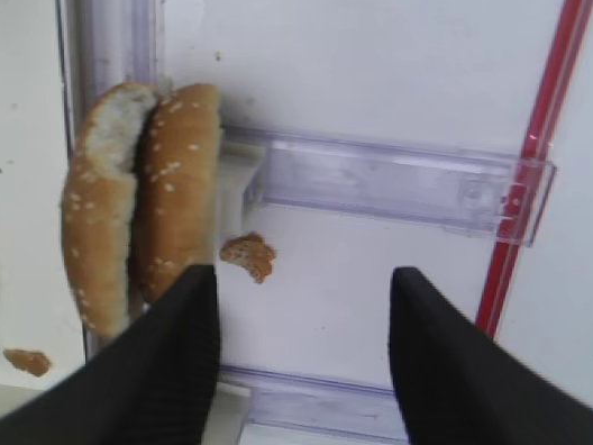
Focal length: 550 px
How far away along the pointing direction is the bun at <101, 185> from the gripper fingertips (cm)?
4 cm
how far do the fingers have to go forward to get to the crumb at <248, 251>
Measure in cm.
12 cm
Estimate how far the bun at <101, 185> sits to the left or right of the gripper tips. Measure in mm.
55 mm left
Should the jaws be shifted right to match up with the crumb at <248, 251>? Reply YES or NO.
NO
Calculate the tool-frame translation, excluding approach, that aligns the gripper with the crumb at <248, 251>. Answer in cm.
3 cm left, then 6 cm down
